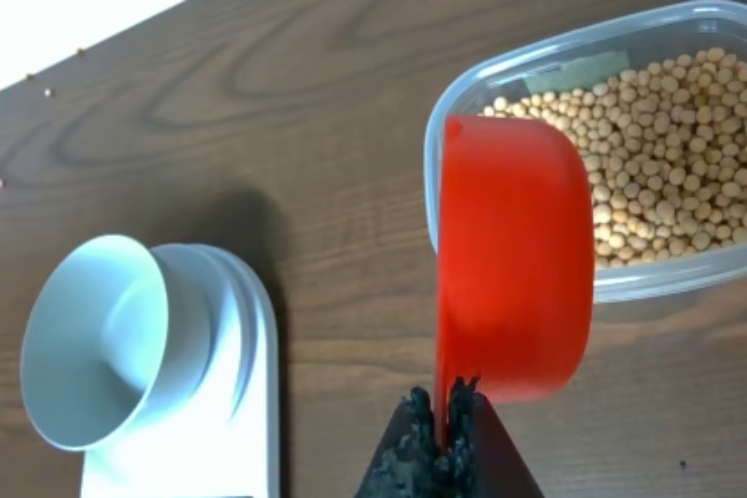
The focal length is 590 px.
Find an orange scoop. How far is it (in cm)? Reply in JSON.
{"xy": [514, 303], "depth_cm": 10.1}
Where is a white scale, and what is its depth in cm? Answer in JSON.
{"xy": [181, 482], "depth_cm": 35.1}
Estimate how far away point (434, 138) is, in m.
0.28
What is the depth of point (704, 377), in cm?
27.1
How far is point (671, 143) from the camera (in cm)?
25.1
